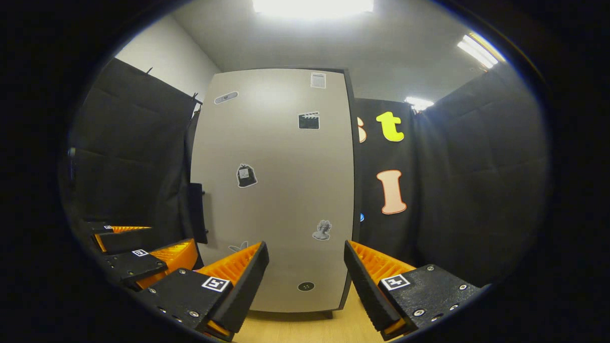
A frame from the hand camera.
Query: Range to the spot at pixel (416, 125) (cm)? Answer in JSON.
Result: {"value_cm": 99.3}
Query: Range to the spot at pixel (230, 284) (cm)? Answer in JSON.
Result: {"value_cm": 6.3}
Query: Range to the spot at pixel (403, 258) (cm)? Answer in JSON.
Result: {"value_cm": 72.6}
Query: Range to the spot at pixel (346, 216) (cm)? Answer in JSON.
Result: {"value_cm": 30.8}
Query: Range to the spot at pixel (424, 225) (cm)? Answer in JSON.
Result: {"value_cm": 74.0}
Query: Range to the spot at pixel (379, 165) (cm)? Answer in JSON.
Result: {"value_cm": 94.0}
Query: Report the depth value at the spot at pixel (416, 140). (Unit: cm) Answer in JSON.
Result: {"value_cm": 96.8}
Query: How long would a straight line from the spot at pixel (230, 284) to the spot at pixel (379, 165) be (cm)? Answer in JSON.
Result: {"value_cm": 102.2}
